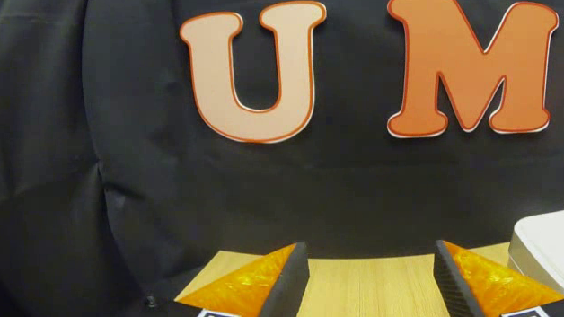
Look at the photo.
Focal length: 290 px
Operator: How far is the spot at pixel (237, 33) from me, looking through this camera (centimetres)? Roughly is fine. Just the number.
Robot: 48
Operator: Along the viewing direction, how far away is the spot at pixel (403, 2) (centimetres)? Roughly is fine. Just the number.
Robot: 40
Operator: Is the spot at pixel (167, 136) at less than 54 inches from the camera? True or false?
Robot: true
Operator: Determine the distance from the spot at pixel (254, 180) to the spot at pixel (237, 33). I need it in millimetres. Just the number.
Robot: 335
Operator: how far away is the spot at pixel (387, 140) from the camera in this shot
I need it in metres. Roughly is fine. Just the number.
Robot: 0.51
